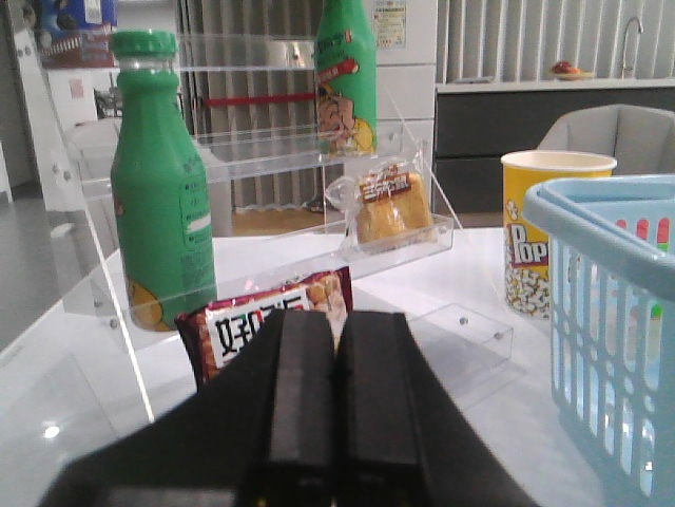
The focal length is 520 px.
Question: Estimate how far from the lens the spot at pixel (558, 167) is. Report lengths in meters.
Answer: Around 0.597 meters

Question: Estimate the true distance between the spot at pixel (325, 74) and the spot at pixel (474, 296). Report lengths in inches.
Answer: Around 13.3 inches

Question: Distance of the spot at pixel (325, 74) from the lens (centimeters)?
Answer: Around 53.4 centimeters

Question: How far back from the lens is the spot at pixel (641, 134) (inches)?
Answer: Around 62.0 inches

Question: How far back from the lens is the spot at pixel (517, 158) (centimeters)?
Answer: Around 61.7 centimeters

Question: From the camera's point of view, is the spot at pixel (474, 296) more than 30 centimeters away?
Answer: Yes

